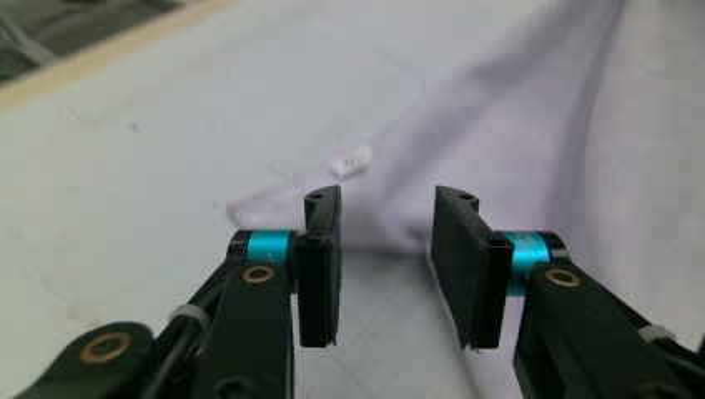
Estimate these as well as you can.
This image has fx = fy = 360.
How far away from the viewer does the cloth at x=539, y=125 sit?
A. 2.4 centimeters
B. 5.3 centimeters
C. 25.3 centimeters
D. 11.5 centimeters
C

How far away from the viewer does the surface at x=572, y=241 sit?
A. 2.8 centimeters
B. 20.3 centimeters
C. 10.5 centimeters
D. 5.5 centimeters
B

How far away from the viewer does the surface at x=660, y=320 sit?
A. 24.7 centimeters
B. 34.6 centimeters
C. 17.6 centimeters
C

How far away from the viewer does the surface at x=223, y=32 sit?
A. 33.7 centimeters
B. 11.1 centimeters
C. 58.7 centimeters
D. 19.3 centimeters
A

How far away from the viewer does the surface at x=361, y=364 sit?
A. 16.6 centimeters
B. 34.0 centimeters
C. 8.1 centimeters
A

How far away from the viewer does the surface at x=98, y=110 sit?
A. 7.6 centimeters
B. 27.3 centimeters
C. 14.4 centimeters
B

